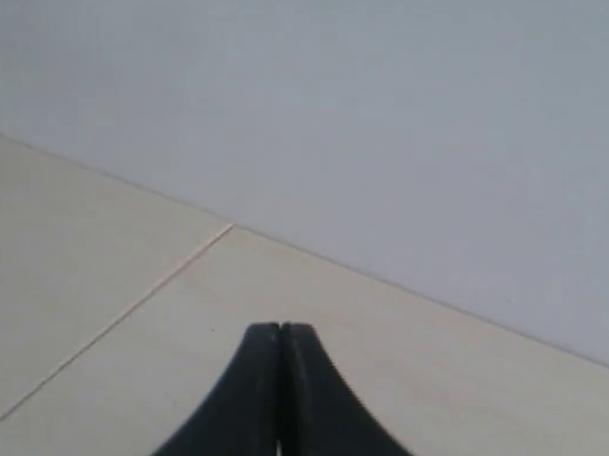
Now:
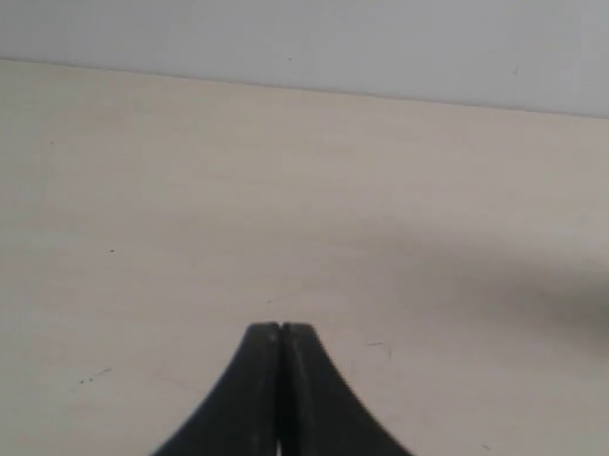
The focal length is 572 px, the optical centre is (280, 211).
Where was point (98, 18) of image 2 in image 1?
[324, 221]
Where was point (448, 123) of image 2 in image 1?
out of view
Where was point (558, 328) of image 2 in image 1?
out of view
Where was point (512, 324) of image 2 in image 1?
out of view
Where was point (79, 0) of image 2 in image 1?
[312, 204]
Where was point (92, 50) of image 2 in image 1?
[311, 244]
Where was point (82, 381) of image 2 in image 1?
out of view
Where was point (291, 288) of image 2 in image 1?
out of view
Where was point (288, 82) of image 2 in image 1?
[493, 322]
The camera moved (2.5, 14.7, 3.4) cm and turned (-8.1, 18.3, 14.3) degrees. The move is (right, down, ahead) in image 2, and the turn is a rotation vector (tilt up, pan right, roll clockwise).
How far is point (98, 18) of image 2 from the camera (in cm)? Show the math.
Match in image 1: (324, 221)
Lens distortion: small
Corrected for the turn = (324, 221) rotated by (8.1, -18.3, -14.3) degrees = (130, 151)
Shift in y = 151 − 18 = 133 px
Pixels from centre = 151 − 211 = -60 px
Depth = (focal length × move down − pixels from centre × move ahead) / shift = (572 × 14.7 − (-60) × 3.4) / 133 = (8408.4 − (-204)) / 133 = 8612.4 / 133 = 64.8 cm
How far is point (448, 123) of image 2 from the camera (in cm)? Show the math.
Match in image 1: out of view, so can't triangulate
Depth by eye ≈ 63.3 cm
